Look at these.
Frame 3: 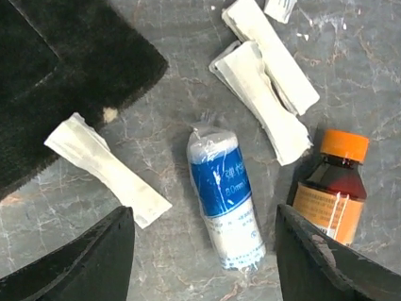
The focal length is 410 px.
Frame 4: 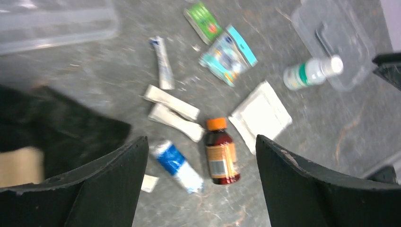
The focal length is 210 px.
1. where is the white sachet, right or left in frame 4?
right
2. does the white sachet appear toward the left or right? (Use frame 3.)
left
